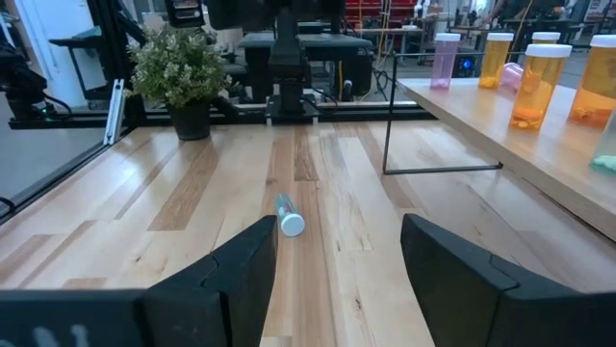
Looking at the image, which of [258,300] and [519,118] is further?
[519,118]

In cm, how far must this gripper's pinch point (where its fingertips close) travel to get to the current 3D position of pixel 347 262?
23.0

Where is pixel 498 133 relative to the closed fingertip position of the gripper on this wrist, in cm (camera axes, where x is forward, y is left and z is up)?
(13.4, -13.6, 5.1)

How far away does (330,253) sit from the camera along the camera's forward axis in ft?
1.11

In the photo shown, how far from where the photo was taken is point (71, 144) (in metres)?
0.63

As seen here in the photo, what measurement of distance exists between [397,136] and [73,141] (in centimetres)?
68.4

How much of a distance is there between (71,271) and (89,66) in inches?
178.86

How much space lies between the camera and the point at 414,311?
10.64 inches

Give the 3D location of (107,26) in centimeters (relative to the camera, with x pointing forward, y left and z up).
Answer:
(62.5, 41.5, 30.0)

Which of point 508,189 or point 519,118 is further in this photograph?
point 508,189

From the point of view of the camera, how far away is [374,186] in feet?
1.54

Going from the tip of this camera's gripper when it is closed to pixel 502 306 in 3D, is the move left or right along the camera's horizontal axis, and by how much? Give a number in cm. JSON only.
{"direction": "right", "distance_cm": 2.5}

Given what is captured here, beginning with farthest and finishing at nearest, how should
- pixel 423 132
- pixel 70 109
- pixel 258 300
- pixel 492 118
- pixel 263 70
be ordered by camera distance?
pixel 263 70
pixel 70 109
pixel 423 132
pixel 492 118
pixel 258 300

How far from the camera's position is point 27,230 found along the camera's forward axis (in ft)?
1.23

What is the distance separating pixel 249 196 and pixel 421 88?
27.1 cm

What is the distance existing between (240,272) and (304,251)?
0.28 metres

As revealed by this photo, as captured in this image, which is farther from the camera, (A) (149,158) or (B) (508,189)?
(A) (149,158)

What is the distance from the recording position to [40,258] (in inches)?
13.08

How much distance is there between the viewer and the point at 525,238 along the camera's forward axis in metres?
0.36

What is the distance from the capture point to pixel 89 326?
36mm

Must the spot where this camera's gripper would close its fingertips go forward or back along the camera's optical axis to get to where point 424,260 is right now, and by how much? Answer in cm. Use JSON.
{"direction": "back", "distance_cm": 2.2}

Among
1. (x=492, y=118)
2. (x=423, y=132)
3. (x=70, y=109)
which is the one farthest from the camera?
(x=70, y=109)

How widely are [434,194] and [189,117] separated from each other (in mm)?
473

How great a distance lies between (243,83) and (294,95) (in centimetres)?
46.1

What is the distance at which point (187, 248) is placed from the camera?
347mm

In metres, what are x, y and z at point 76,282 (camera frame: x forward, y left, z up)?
(0.302, 0.231, -0.106)

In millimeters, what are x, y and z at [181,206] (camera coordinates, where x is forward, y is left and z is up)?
(421, 177, -44)
